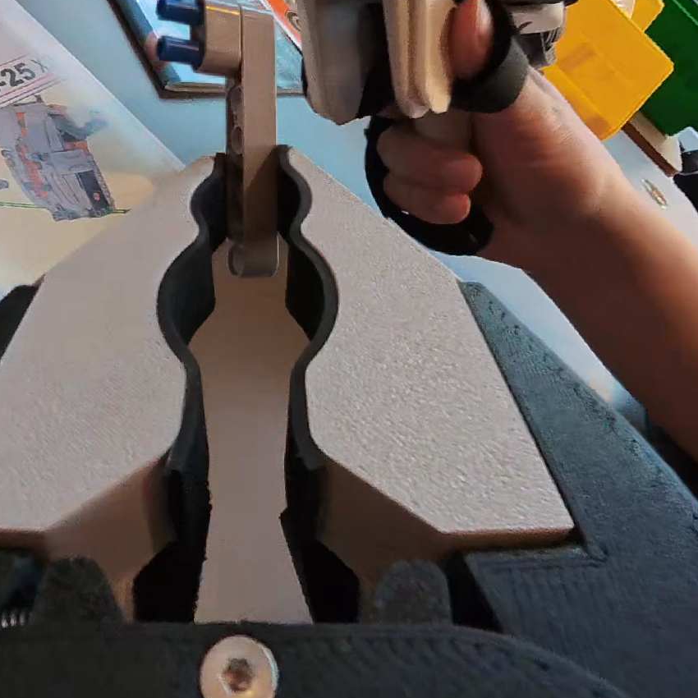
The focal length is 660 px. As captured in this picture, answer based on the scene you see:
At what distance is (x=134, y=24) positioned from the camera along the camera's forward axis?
0.250m

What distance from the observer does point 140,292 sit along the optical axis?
0.298ft

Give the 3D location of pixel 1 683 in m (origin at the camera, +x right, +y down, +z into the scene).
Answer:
(-0.027, 0.024, 0.053)

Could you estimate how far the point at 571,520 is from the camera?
0.073 meters

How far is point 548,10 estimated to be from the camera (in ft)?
0.792

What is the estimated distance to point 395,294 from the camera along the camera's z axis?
95 millimetres

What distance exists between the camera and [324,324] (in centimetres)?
9.1

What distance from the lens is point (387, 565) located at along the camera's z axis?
0.075 metres

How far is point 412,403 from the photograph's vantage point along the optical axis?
0.081 metres

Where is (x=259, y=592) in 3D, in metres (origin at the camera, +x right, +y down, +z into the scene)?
(-0.027, 0.062, 0.193)

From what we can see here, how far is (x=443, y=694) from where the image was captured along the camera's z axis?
0.186 ft
